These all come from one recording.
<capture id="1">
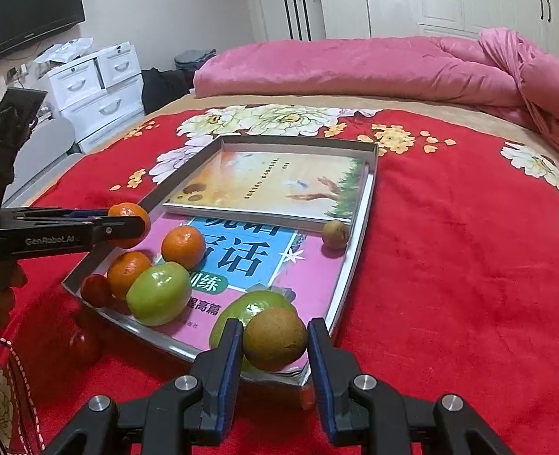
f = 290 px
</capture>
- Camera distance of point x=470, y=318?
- approximately 16.7 cm
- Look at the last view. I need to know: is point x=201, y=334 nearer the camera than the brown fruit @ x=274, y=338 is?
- no
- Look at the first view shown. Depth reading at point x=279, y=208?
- approximately 27.6 cm
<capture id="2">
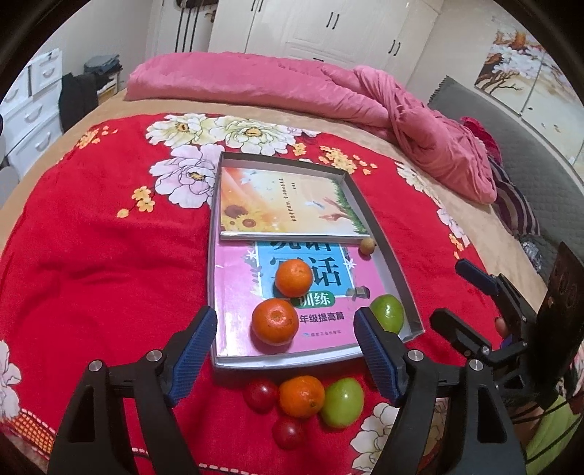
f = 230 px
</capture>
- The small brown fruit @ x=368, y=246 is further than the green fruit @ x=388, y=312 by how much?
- approximately 8.0 cm
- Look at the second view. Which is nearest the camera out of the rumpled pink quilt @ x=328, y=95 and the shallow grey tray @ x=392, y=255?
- the shallow grey tray
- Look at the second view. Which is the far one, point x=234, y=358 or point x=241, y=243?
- point x=241, y=243
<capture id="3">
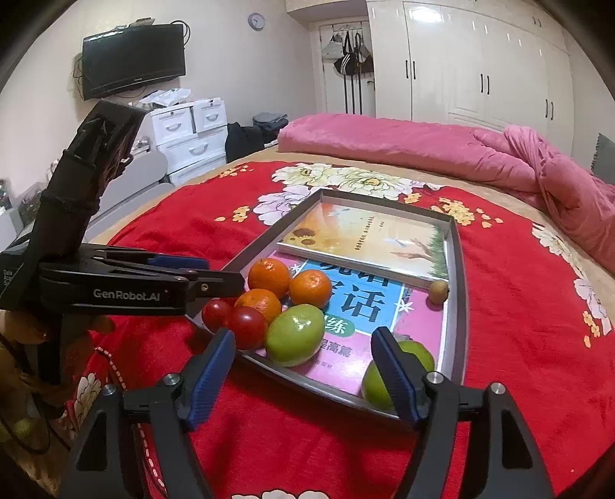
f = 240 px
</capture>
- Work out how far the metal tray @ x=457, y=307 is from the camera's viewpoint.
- approximately 18.9 cm
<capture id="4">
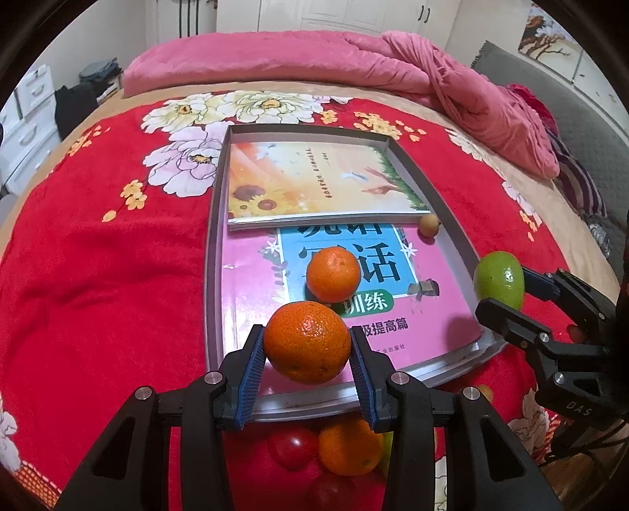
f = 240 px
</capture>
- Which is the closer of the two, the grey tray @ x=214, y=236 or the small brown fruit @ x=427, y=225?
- the grey tray
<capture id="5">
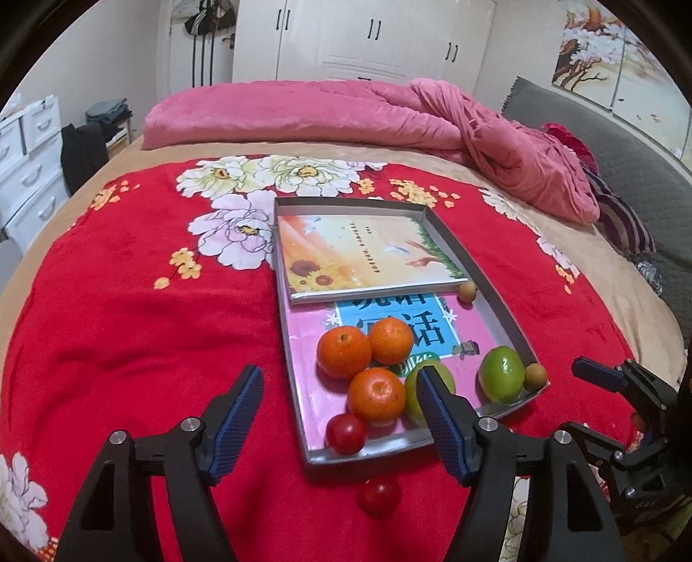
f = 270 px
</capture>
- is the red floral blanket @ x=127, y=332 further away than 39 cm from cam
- no
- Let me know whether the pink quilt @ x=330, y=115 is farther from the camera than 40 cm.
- yes
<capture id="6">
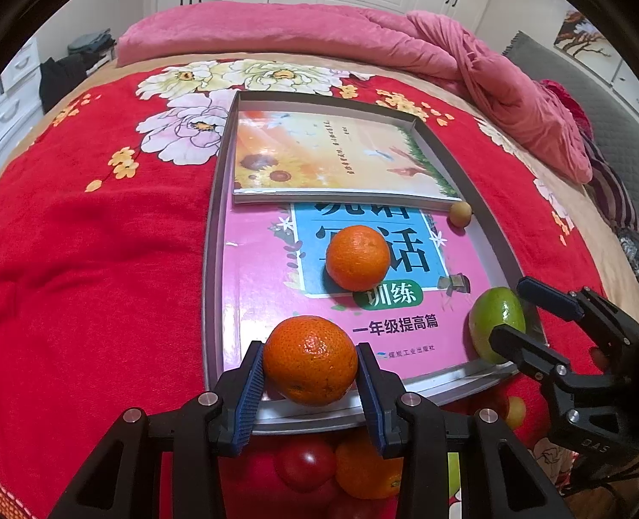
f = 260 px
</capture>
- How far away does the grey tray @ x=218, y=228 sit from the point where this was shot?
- approximately 15.1 cm
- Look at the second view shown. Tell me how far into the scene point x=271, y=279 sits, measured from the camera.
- approximately 24.0 cm
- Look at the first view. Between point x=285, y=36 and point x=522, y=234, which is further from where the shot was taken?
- point x=285, y=36
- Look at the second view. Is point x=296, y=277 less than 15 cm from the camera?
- no
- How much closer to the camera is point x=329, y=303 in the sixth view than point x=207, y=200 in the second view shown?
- 13.3 cm
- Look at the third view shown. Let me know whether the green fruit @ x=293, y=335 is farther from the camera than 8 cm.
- yes
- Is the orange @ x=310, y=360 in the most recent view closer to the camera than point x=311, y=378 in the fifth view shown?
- yes
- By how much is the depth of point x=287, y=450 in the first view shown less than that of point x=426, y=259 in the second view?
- 21.4 cm
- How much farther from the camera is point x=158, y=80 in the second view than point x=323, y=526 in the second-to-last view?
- 32.9 cm
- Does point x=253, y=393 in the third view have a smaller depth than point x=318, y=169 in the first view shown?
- yes
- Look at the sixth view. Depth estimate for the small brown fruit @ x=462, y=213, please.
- approximately 20.8 cm
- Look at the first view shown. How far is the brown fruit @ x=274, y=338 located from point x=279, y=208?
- approximately 18.3 cm
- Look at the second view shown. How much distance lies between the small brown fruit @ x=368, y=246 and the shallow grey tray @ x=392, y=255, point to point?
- approximately 3.7 cm
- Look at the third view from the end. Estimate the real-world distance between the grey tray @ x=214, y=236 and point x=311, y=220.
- approximately 8.2 cm
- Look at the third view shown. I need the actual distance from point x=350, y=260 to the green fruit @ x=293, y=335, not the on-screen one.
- approximately 12.6 cm
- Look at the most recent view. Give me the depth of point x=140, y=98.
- approximately 24.0 cm
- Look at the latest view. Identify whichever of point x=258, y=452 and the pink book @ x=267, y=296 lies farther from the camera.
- the pink book @ x=267, y=296
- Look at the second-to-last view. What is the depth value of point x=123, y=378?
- approximately 16.5 cm
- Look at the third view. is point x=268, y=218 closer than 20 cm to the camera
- no
